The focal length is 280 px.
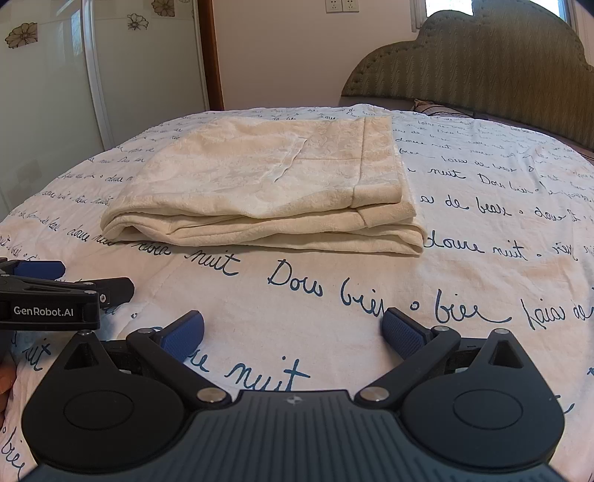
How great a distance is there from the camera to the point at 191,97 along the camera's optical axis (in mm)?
1324

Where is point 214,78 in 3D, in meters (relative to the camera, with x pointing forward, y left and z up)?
(1.399, 0.482, 1.032)

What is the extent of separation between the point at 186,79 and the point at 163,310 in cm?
154.3

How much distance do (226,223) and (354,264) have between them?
0.300 ft

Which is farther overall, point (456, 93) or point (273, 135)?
point (456, 93)

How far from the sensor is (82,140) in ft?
2.357

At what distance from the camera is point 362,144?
0.866ft

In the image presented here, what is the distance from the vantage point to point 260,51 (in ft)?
4.184

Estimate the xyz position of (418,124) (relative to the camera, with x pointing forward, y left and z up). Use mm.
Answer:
(512, -267, 269)

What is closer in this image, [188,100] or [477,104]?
[477,104]

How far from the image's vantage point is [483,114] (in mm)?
1063

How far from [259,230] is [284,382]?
0.101m

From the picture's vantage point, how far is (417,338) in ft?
0.300

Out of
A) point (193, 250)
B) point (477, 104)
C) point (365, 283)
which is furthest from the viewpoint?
point (477, 104)

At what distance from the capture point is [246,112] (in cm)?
69.4

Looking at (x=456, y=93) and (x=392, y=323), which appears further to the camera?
(x=456, y=93)

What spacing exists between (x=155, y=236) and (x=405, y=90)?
1.437 metres

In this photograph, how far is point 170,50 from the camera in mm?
1050

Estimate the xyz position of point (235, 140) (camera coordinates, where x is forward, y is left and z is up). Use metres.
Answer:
(0.291, 0.066, 0.122)

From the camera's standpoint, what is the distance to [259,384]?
113mm

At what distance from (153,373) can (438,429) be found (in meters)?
0.072

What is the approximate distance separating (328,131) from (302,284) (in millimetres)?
205

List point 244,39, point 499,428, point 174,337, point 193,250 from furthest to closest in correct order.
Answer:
point 244,39
point 193,250
point 174,337
point 499,428
